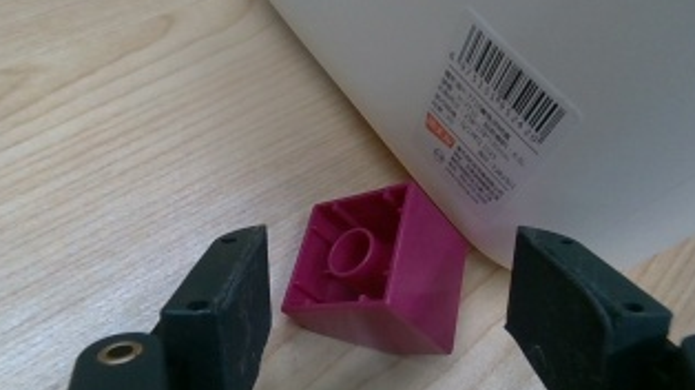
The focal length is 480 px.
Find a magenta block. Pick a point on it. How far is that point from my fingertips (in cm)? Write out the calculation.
Where the fingertips would meet: pixel (384, 269), depth ≈ 11.4 cm
Magenta block: pixel (361, 242), depth ≈ 11.6 cm
Ahead = object depth - fingertip depth = 11.6 - 11.4 = 0.2 cm
Right of the fingertips ≈ -0.5 cm
Down from the fingertips ≈ -0.6 cm
Total distance = √(ahead² + right² + down²) = √(0.2² + (-0.5)² + (-0.6)²) = 0.8 cm
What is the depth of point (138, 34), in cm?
15.6
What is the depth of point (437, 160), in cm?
11.9
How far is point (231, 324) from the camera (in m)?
0.073
